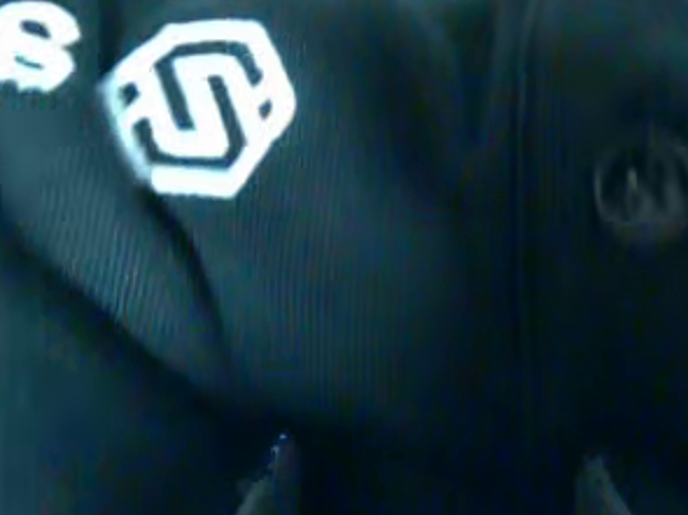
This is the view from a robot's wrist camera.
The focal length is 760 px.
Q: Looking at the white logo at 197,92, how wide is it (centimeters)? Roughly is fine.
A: 2 centimeters
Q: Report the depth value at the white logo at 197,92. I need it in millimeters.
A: 97 millimeters
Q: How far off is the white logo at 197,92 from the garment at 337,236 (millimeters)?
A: 26 millimeters
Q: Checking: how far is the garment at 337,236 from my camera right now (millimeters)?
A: 94 millimeters
